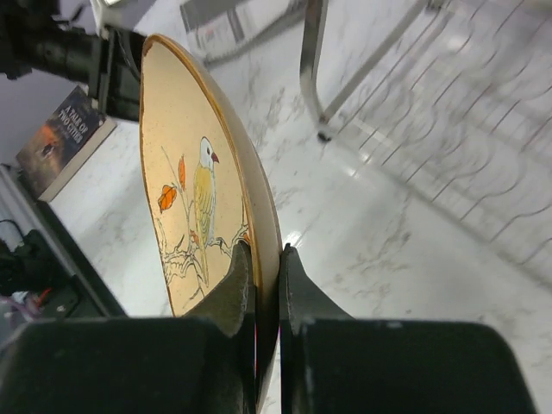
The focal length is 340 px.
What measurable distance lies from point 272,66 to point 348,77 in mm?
136

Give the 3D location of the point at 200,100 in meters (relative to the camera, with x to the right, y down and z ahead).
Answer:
(-0.035, -0.051, 0.160)

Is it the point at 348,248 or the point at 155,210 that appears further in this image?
the point at 348,248

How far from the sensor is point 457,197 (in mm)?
441

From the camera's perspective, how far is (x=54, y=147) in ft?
2.241

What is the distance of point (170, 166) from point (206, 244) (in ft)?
0.207

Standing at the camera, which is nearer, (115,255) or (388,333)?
(388,333)

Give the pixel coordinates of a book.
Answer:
[59, 139]

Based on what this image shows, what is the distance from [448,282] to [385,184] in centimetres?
15.2

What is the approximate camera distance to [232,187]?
156 mm

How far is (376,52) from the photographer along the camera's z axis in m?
0.493

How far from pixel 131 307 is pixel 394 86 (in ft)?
1.802

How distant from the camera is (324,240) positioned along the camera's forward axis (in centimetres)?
48.5

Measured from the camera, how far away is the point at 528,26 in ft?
1.497

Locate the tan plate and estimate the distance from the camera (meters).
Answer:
[194,216], 0.206 meters

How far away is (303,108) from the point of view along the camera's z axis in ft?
1.788

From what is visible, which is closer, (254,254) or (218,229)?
(254,254)

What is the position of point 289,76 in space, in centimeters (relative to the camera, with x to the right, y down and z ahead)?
(2.5, -22.2, 56.7)

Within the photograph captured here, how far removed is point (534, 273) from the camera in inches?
15.58
